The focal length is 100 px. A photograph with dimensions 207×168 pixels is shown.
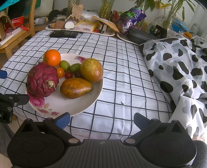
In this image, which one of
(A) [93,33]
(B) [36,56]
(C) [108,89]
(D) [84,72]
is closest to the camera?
(D) [84,72]

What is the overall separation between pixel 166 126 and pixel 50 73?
0.210 m

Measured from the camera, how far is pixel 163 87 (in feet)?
0.982

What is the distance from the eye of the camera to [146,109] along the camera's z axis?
251 mm

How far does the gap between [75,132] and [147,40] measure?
0.509 meters

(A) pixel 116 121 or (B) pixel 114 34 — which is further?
(B) pixel 114 34

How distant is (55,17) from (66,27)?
0.463 metres

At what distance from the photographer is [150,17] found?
781 mm

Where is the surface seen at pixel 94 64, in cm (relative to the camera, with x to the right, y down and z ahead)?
(-1.8, -5.7, 20.8)

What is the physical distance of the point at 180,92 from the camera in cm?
22.8

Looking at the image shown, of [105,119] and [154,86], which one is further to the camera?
[154,86]

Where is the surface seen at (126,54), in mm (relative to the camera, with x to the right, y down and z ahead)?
(103, -153, 391)

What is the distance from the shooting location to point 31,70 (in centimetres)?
16.1

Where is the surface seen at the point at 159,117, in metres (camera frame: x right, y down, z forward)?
(0.168, 0.081, 0.241)

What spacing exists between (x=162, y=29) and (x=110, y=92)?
57.3cm

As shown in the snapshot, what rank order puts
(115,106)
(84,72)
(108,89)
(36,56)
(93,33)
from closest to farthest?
(84,72) < (115,106) < (108,89) < (36,56) < (93,33)

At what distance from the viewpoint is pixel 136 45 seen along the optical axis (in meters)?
0.475

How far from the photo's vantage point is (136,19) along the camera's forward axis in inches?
16.79

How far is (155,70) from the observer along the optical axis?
34.0 cm

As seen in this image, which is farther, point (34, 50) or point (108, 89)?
point (34, 50)

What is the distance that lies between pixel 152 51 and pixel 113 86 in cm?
27.6

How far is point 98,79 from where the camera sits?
0.221 meters

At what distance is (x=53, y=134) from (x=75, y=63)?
0.230 m
